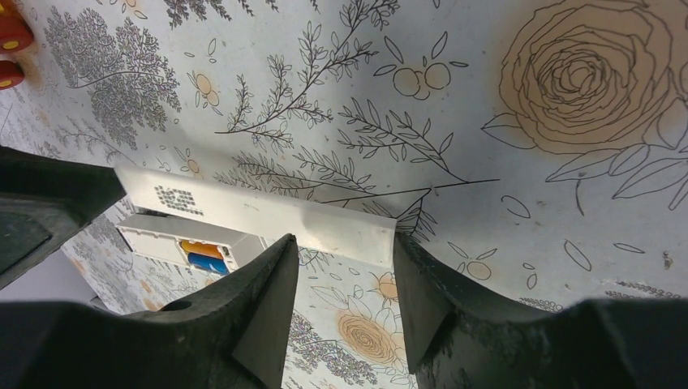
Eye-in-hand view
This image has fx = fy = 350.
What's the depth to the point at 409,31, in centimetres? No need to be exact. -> 11 centimetres
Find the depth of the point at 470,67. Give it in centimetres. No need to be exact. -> 10 centimetres
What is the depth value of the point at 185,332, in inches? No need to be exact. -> 2 inches
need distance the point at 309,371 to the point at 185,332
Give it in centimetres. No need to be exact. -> 26 centimetres
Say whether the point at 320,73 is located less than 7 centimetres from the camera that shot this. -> No
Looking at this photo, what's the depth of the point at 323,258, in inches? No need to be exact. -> 7 inches
